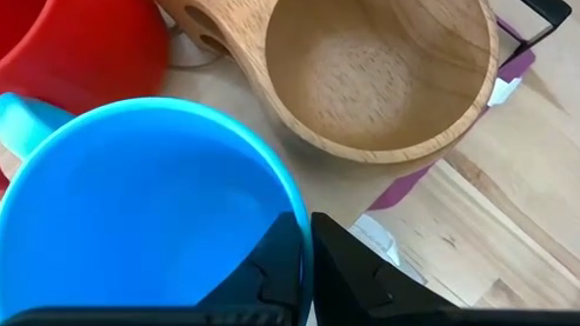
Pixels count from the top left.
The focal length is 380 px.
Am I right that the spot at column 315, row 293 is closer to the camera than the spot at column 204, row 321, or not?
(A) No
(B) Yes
(A) No
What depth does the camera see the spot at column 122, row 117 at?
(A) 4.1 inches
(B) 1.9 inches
(A) 4.1 inches
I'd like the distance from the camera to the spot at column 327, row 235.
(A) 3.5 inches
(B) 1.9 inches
(A) 3.5 inches
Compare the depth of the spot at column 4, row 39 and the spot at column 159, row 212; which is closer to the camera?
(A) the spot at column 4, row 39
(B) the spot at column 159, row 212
(B) the spot at column 159, row 212
